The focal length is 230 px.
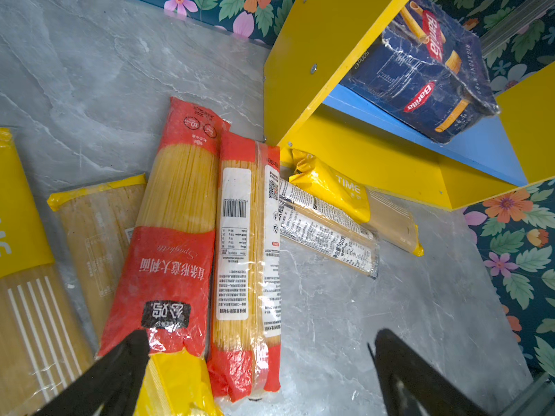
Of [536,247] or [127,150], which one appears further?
[536,247]

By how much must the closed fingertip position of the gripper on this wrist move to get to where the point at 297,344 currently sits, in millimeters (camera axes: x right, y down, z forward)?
(31, 114, 210)

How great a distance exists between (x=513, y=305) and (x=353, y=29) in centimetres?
74.1

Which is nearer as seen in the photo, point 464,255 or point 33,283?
point 33,283

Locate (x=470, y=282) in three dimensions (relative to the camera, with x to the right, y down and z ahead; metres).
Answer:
(0.425, 0.155, 0.541)

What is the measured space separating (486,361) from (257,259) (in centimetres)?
52.5

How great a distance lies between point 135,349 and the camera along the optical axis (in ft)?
0.257

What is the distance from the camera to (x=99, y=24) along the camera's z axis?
1.042 feet

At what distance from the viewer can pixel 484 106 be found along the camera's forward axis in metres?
0.289

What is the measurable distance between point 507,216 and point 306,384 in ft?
2.146

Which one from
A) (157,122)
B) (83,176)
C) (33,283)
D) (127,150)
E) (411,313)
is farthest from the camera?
(411,313)

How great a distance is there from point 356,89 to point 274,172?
133 millimetres

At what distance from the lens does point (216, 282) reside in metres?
0.254

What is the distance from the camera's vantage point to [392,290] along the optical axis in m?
0.419

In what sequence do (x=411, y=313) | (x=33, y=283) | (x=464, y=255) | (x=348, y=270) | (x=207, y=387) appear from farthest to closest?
(x=464, y=255)
(x=411, y=313)
(x=348, y=270)
(x=207, y=387)
(x=33, y=283)

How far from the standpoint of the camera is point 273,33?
0.493m

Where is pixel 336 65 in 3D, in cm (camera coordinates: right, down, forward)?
(5.9, -13.5, 24.0)

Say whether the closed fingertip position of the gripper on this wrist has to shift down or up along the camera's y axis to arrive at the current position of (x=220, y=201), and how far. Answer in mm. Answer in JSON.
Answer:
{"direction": "up", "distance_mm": 59}

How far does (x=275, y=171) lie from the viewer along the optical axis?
1.024ft

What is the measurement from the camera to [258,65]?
1.469 ft

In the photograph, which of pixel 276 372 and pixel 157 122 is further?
pixel 157 122

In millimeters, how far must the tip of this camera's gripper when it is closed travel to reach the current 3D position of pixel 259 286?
175

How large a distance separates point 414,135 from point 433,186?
0.316m

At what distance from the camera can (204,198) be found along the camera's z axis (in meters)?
0.272

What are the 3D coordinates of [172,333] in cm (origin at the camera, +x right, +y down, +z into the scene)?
(-9.1, 10.1, 19.4)

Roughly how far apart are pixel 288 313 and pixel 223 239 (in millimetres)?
134

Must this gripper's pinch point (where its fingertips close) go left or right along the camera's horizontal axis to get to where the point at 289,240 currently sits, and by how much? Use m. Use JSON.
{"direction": "right", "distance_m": 0.022}
